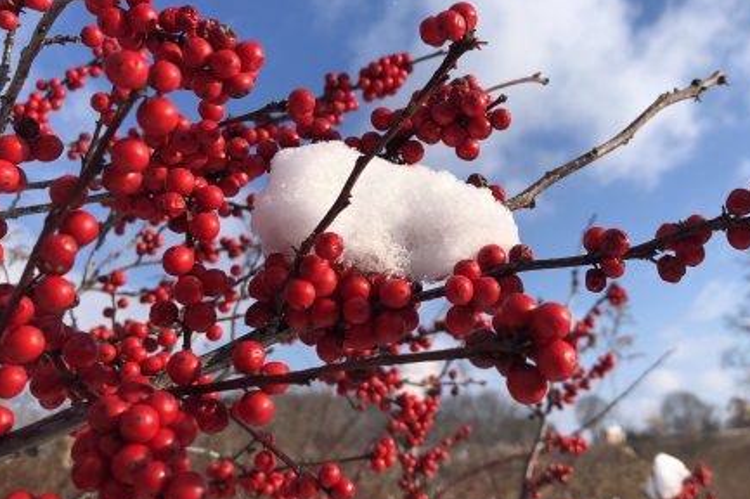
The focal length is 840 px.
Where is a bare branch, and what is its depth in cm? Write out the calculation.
Pixel: (614, 141)
Opposite edges: (508, 207), (719, 71)
Apparent span = √((719 − 508)² + (207 − 71)²) = 251 px
Actual span ≈ 7.3 cm
Depth = focal length × actual span ÷ apparent span = 840 × 7.3 ÷ 251 = 24.4 cm
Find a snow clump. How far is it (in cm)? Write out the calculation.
Pixel: (378, 212)
Opposite edges: (260, 194), (517, 236)
Apparent span = √((517 − 260)² + (236 − 194)²) = 260 px
Actual span ≈ 6.2 cm
Depth = focal length × actual span ÷ apparent span = 840 × 6.2 ÷ 260 = 20.0 cm
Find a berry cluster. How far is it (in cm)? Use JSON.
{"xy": [743, 227], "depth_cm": 18.8}
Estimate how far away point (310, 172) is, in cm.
20.0
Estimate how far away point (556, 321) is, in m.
0.15
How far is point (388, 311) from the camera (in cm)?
17.4
